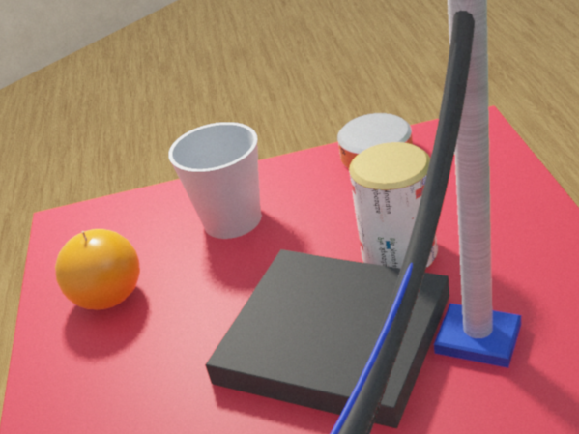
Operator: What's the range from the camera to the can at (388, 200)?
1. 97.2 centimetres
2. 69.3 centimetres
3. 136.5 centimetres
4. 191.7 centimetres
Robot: 2
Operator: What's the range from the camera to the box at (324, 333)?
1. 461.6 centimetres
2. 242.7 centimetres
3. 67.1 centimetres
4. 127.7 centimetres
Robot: 3
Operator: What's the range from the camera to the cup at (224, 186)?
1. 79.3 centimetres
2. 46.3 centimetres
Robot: 1
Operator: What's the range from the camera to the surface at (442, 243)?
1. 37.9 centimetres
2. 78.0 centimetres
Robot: 2
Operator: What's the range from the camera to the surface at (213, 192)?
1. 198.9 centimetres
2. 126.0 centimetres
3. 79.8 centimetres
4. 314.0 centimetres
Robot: 3
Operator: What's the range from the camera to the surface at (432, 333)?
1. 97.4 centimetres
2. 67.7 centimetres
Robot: 2
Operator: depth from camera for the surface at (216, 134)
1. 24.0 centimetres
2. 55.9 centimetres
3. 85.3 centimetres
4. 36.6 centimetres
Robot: 3
